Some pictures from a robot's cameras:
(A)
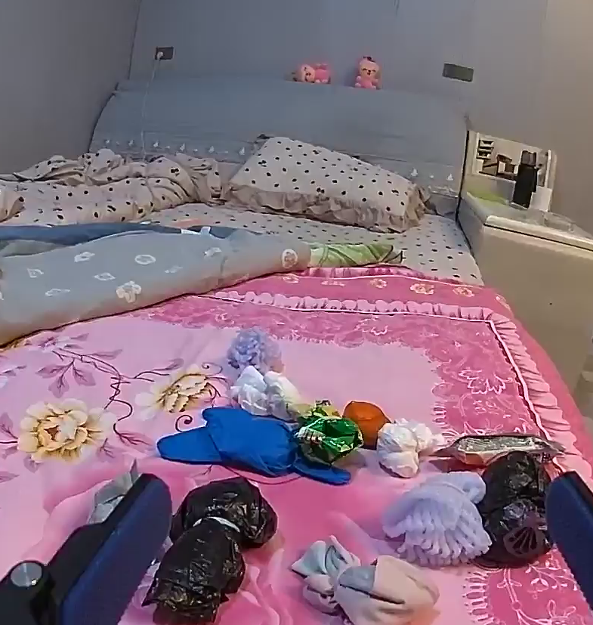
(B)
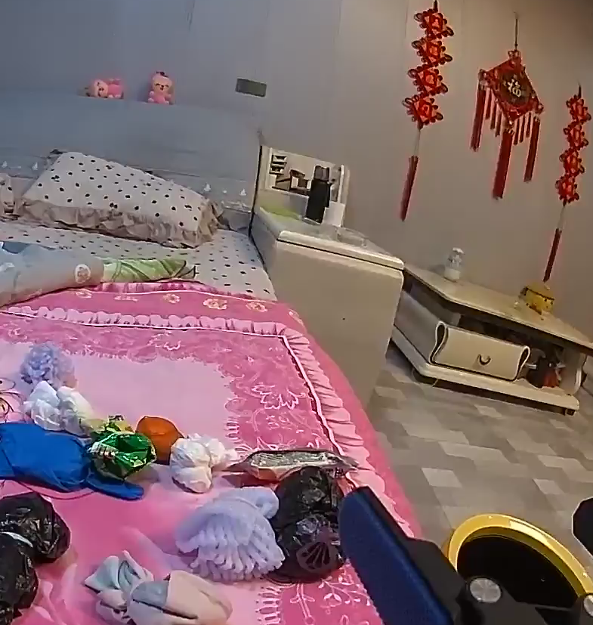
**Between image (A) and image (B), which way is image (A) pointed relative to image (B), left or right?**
left

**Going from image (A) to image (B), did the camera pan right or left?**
right

